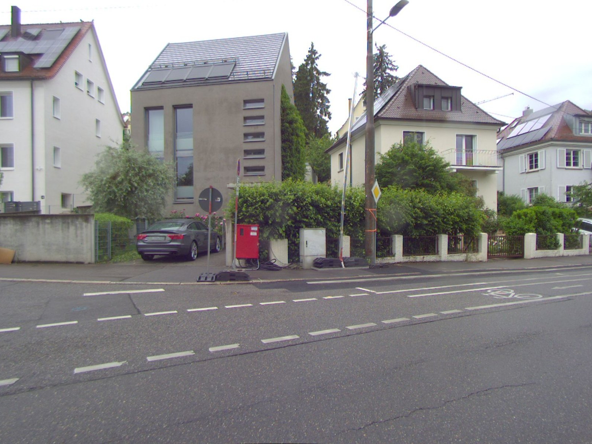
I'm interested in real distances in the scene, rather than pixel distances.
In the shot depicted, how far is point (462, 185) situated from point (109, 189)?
57.1 ft

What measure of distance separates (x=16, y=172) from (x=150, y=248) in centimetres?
1593

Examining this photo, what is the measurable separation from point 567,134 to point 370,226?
29.7 meters

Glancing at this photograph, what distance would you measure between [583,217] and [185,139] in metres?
25.3

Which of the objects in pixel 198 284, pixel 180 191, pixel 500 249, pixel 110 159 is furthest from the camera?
pixel 500 249

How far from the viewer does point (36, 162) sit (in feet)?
69.8

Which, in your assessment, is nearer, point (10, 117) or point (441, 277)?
point (441, 277)

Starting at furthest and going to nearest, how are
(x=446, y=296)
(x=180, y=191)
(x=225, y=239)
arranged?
(x=180, y=191) > (x=225, y=239) > (x=446, y=296)

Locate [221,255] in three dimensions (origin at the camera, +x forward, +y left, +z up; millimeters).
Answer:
(12943, 2668, -1147)

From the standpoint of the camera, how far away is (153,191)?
51.7ft

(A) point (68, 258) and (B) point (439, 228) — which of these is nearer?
(A) point (68, 258)

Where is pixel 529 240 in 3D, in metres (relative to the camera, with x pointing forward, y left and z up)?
(17.71, -11.06, -0.86)

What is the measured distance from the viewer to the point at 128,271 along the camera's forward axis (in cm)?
943

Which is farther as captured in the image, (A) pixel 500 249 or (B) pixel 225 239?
(A) pixel 500 249

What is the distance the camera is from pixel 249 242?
35.1ft

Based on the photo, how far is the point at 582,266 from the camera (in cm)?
1374

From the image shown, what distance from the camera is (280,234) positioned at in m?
11.4

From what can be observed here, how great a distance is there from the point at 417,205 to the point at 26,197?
72.4ft

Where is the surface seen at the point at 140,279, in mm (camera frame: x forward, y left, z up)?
(8307, 3608, -1293)

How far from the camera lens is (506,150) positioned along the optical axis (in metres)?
36.0

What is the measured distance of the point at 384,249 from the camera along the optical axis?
14.1m

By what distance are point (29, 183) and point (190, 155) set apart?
10.9m

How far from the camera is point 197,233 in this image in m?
12.0
